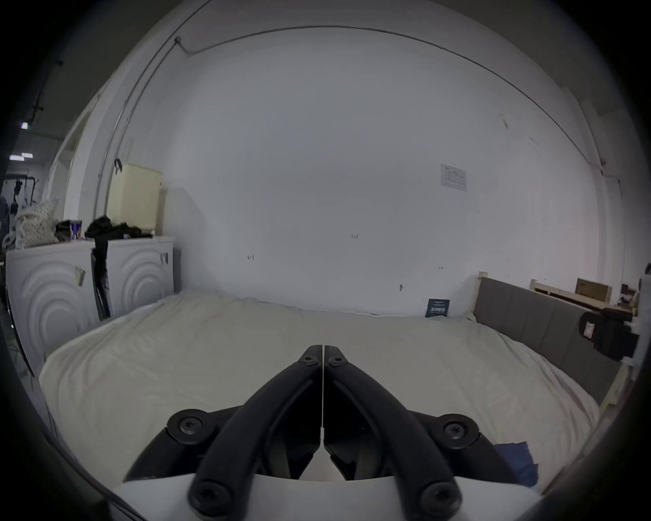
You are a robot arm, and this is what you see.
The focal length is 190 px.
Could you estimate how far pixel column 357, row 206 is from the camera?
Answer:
Roughly 113.9 cm.
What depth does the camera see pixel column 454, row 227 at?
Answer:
Roughly 111.6 cm.
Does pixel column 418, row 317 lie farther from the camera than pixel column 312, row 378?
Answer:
Yep.
